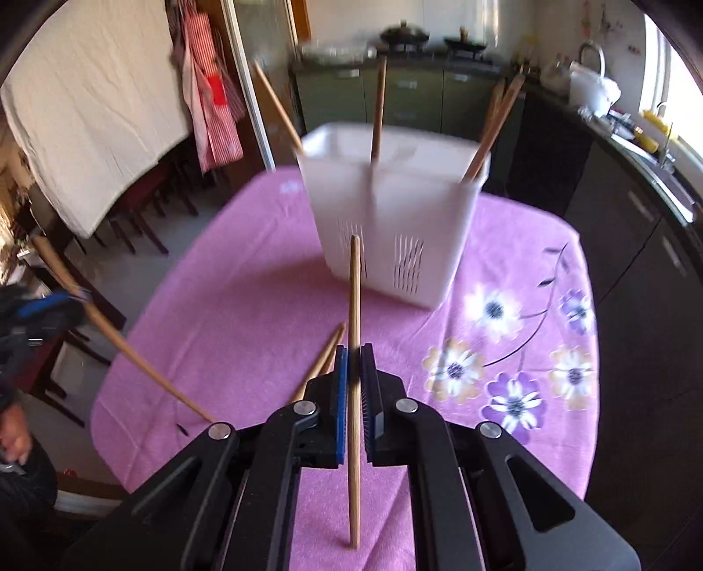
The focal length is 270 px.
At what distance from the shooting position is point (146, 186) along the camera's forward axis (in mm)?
1258

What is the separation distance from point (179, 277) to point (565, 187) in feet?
4.170

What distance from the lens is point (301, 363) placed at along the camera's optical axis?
24.9 centimetres

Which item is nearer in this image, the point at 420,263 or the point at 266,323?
the point at 420,263

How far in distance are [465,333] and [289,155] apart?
1483mm

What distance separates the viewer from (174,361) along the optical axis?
0.853 ft

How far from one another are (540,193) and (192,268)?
1.390 metres

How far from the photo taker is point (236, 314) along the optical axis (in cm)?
29.1

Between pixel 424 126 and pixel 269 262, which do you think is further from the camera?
pixel 424 126

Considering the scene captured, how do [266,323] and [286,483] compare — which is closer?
[286,483]

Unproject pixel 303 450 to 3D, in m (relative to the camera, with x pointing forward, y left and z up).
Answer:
(0.067, 0.013, -0.046)

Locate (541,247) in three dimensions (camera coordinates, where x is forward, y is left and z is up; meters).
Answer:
(0.301, -0.266, 0.059)

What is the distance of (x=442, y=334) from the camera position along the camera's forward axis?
0.250 metres

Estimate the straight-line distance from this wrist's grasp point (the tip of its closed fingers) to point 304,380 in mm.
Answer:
126

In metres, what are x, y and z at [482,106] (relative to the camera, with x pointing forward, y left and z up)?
(1.209, -0.803, 1.107)

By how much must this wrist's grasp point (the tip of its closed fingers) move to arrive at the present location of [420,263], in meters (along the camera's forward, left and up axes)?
(0.084, -0.057, 0.058)

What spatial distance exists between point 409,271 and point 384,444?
176mm

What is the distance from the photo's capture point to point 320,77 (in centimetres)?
122.6

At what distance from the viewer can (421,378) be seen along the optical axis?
0.227 m

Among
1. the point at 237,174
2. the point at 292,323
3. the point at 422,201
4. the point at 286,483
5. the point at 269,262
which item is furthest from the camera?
the point at 237,174

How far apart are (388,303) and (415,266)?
6.9cm

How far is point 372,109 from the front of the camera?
4.520 ft

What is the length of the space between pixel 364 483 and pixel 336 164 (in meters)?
0.241

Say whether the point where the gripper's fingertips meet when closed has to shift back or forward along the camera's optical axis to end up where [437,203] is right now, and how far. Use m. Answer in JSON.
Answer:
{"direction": "forward", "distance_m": 0.028}

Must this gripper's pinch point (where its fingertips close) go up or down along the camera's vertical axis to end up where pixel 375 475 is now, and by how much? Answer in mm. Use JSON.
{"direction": "down", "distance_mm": 114}

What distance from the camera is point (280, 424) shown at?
0.240 ft

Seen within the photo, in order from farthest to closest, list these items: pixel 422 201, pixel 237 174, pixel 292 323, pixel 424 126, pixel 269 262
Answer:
1. pixel 424 126
2. pixel 237 174
3. pixel 269 262
4. pixel 292 323
5. pixel 422 201
